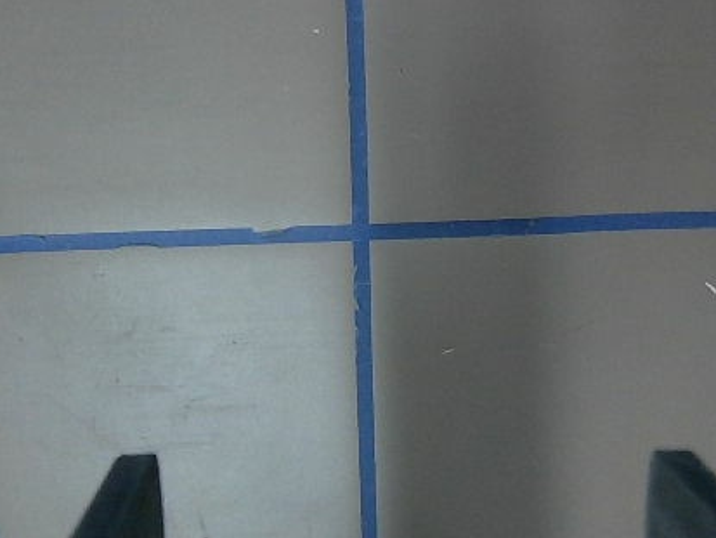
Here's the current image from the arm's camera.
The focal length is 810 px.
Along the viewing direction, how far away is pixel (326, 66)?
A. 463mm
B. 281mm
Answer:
A. 463mm
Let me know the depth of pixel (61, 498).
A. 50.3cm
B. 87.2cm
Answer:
A. 50.3cm
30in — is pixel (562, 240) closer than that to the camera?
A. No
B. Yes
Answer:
B. Yes
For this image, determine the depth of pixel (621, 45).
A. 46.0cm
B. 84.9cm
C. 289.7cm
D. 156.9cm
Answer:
A. 46.0cm
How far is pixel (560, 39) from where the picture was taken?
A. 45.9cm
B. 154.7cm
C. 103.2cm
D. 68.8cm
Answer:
A. 45.9cm
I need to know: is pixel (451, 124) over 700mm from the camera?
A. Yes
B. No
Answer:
B. No
